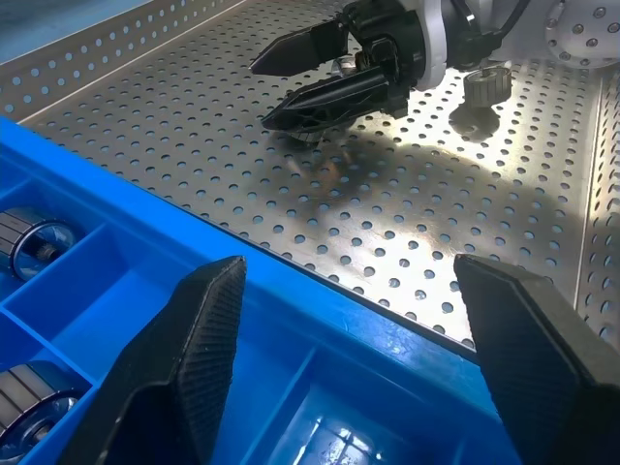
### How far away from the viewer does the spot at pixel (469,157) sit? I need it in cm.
approx. 28.1 cm

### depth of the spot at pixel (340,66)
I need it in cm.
approx. 30.0 cm

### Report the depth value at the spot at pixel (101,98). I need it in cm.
approx. 32.3 cm

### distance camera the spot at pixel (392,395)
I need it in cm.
approx. 13.2 cm

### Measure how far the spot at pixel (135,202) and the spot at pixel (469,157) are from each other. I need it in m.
approx. 0.231 m

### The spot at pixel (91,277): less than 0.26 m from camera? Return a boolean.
true

